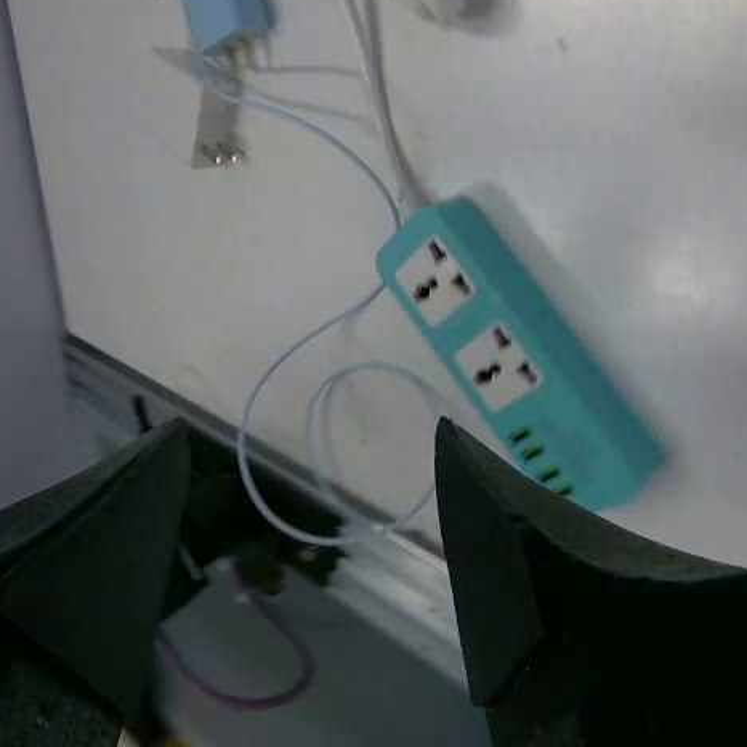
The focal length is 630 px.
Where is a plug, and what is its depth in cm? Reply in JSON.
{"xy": [225, 8], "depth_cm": 34.0}
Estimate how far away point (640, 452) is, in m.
0.272
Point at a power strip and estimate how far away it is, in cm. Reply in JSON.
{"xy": [528, 374], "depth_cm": 28.0}
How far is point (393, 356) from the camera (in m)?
0.374
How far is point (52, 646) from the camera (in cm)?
7.8
